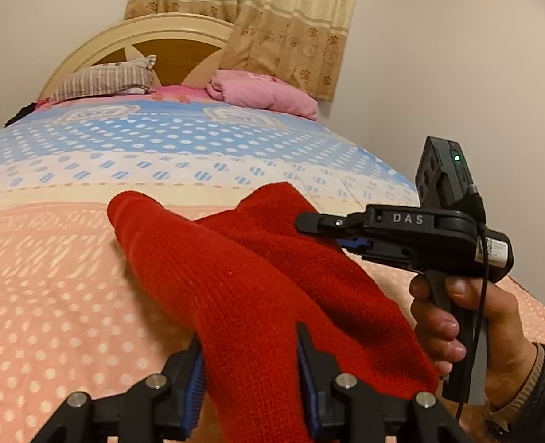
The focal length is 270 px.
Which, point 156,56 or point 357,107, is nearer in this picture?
point 156,56

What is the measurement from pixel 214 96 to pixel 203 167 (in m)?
1.028

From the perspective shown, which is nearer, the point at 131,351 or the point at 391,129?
the point at 131,351

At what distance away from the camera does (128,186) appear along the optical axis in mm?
373

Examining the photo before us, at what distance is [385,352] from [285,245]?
0.307ft

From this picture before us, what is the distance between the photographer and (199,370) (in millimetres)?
82

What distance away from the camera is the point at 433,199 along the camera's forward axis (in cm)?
20.4

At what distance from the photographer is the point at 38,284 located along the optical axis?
0.185 m

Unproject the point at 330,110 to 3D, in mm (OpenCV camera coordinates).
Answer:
(459, -878, 1967)

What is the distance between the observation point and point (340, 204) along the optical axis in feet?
1.634

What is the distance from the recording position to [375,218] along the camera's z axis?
0.169 meters

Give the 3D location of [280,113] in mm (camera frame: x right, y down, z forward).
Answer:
(47, -562, 1320)

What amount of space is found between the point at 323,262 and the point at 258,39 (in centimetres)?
180.0

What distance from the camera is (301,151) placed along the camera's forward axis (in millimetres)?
750

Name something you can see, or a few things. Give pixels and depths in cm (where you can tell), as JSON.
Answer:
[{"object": "bed", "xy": [15, 313]}, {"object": "red sweater", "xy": [258, 313], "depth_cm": 10.0}]

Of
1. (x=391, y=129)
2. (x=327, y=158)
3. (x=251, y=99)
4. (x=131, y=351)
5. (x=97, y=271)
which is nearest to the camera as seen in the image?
(x=131, y=351)

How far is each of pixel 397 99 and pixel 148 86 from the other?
1.610 meters

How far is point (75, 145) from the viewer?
0.486 metres
